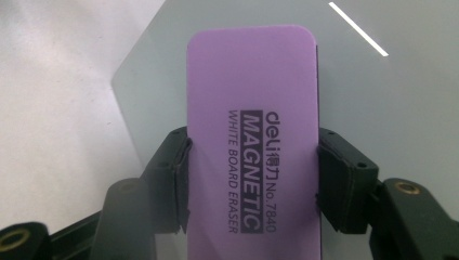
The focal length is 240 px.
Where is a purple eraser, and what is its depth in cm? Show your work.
Pixel: (253, 222)
Edge pixels: (193, 143), (317, 143)
Apparent size = 317 - 193 = 124 px
Actual size ≈ 4.5 cm
Distance from the camera = focal length · actual size / apparent size = 240 · 4.5 / 124 = 8.7 cm
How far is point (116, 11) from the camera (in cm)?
26.6
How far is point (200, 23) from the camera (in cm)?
14.8
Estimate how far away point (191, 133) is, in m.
0.09
